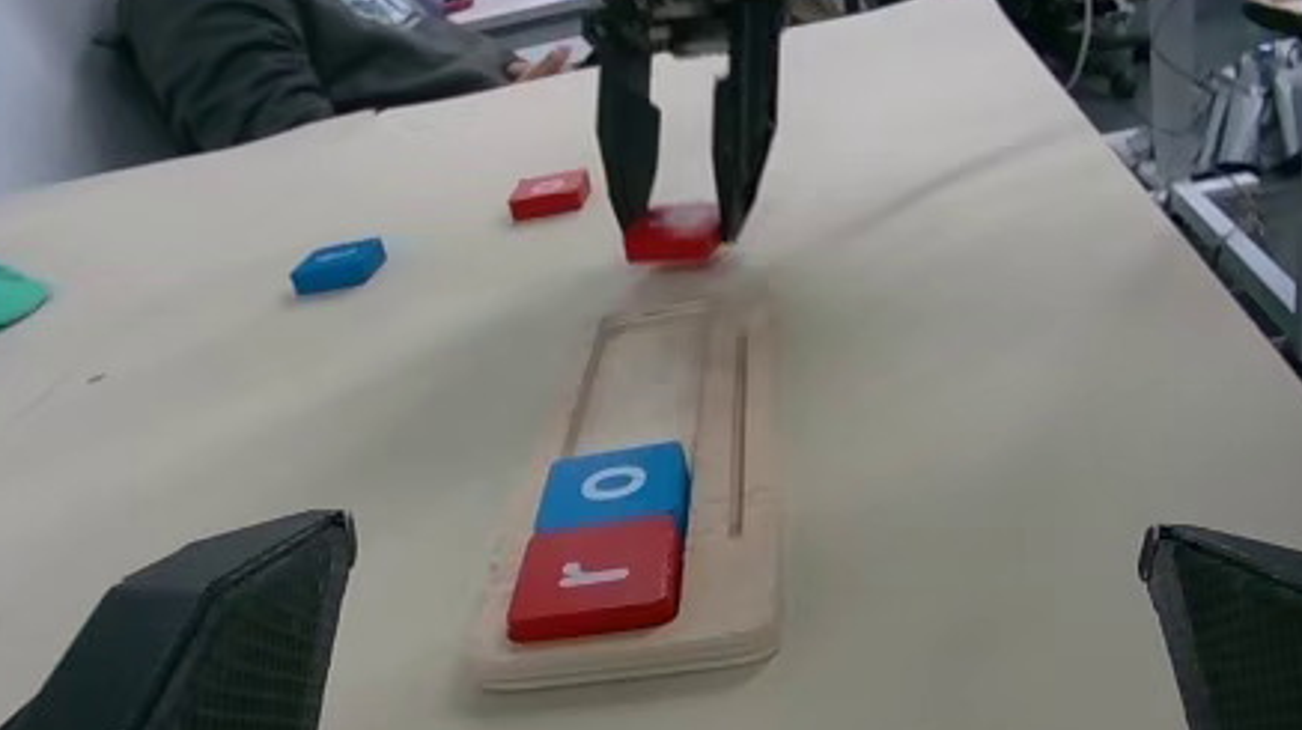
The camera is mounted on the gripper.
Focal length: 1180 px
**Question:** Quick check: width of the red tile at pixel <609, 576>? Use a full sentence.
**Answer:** A grasp on the red tile at pixel <609, 576> requires a jaw opening of about 3.1 cm.

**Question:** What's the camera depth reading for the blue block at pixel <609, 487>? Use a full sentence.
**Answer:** The blue block at pixel <609, 487> appears at a camera distance of 24.6 cm.

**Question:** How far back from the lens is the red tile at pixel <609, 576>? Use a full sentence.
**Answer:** The z-distance from the camera to the red tile at pixel <609, 576> is 21.8 cm.

